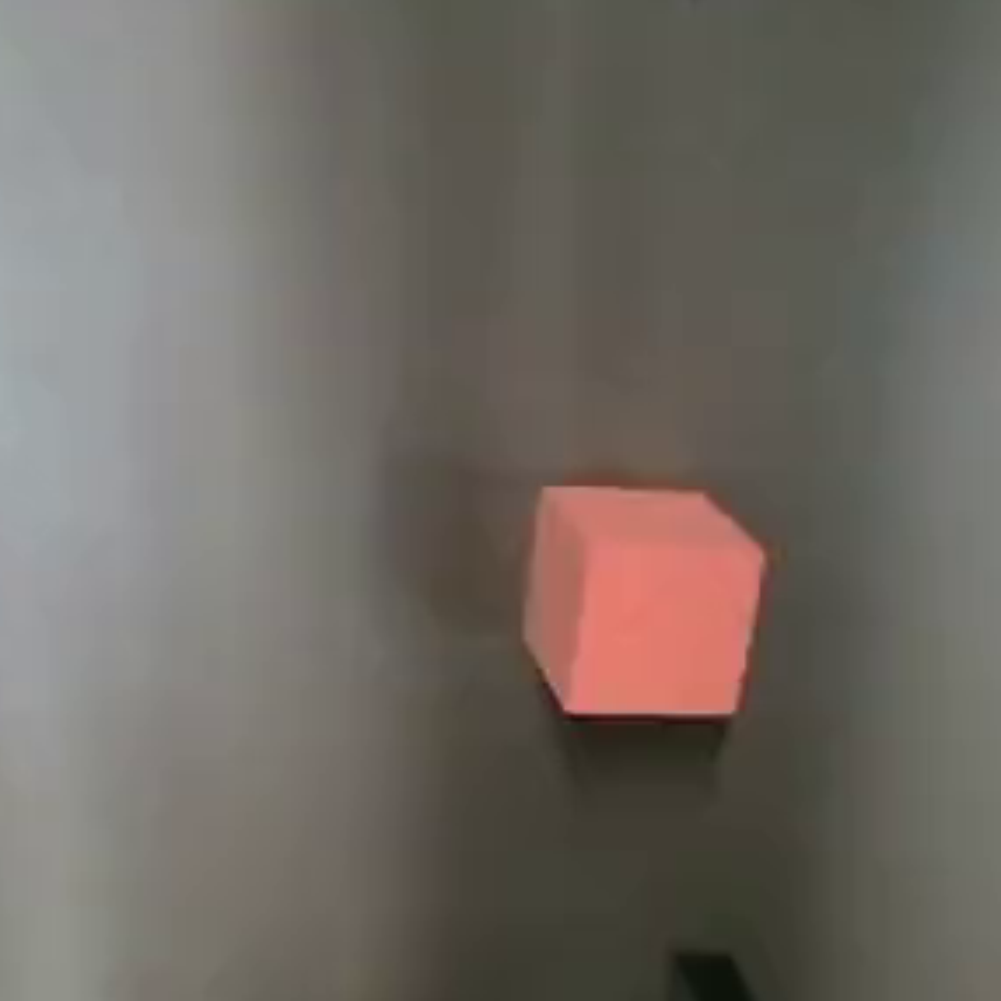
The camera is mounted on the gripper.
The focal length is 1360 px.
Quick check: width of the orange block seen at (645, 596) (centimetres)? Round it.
The real-world width of the orange block seen at (645, 596) is close to 8 centimetres.
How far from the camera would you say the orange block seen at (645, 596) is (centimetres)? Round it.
The orange block seen at (645, 596) sits 44 centimetres from the camera.
